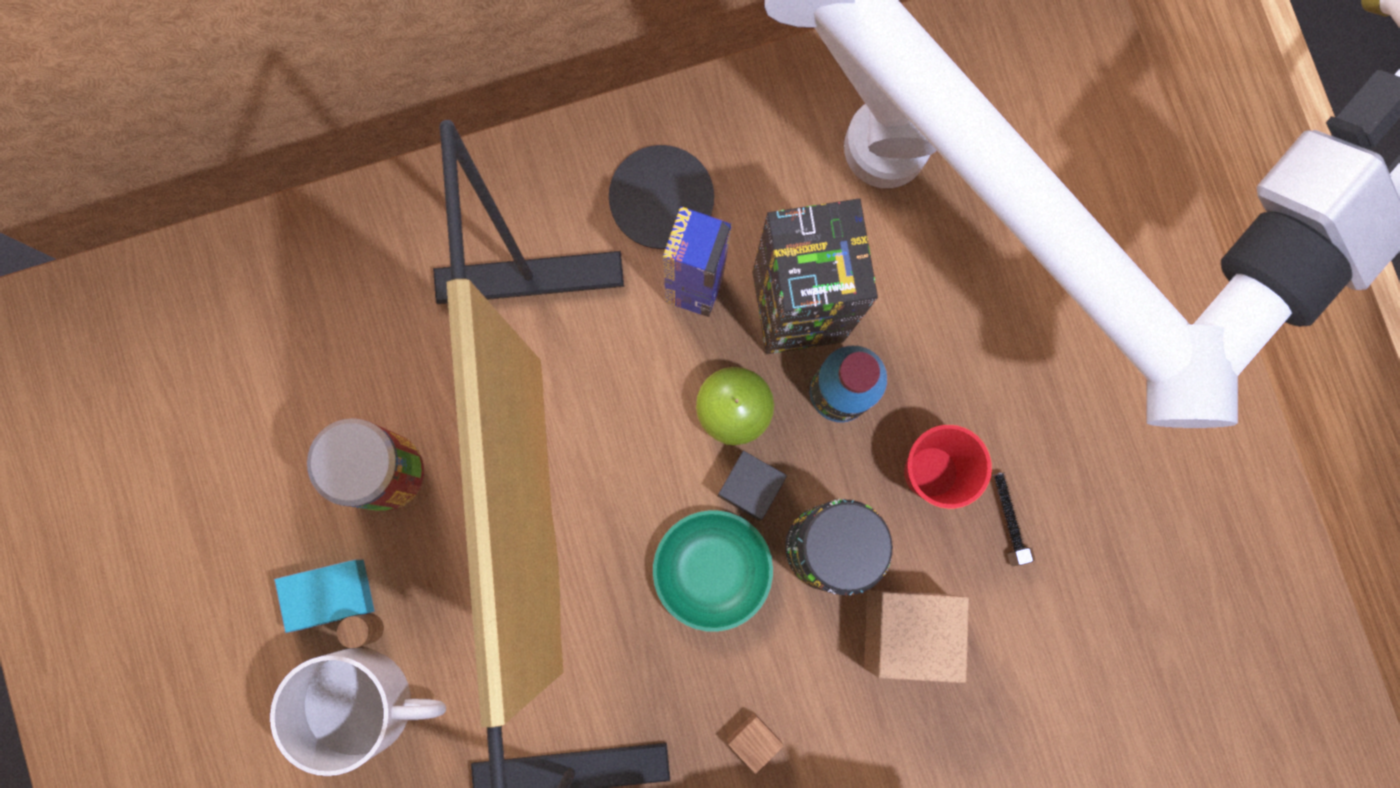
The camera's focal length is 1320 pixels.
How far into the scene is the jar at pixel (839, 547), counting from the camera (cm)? about 96.8cm
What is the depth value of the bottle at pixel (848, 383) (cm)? about 100.0cm
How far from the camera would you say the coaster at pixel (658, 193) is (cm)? about 114.0cm
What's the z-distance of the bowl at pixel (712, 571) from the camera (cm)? about 110.2cm
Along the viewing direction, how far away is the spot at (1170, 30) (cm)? about 111.3cm
